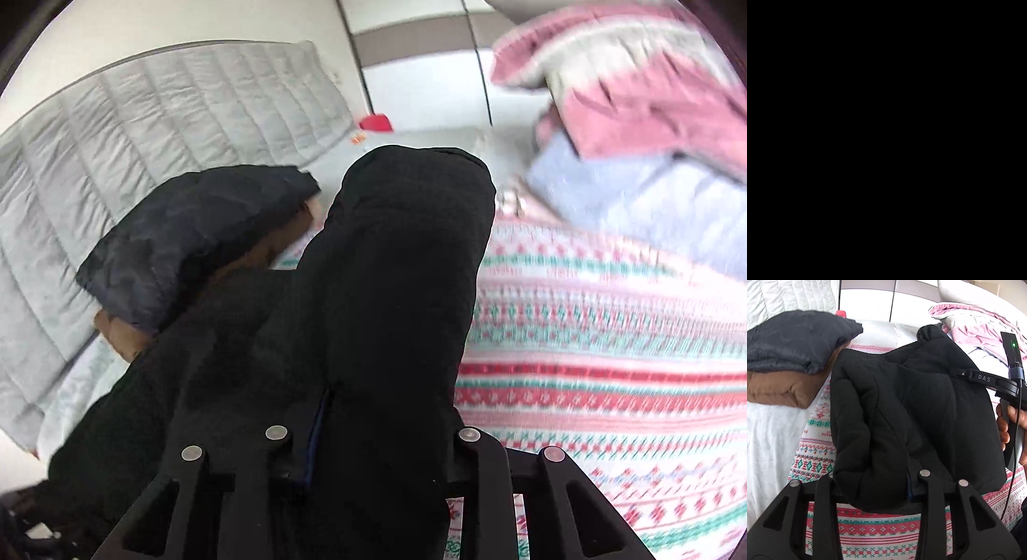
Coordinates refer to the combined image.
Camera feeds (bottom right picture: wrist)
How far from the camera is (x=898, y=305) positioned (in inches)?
55.21

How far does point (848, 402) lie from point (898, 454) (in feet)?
0.191

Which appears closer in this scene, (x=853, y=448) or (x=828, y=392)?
(x=853, y=448)

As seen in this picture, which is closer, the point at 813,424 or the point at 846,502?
the point at 846,502

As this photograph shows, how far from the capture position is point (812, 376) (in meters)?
0.240

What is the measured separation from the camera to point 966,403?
168 millimetres

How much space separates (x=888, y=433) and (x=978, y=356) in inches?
24.61

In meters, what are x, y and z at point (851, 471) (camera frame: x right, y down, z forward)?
(-0.023, 0.034, 0.079)

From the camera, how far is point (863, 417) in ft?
0.346

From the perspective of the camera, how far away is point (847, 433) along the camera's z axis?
9.2cm

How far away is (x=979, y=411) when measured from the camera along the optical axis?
0.162 m

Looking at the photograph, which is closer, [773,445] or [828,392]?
[773,445]

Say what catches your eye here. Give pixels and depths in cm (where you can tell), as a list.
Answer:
- folded black padded jacket (916,413)
- dark grey folded jacket (795,345): 18.9 cm

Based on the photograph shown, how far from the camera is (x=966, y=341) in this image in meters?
0.418

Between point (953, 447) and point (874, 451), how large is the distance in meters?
0.111

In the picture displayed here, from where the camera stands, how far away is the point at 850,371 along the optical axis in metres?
0.128

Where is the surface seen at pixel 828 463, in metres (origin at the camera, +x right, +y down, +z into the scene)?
(-0.091, 0.069, 0.184)

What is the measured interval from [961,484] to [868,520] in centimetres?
14.0
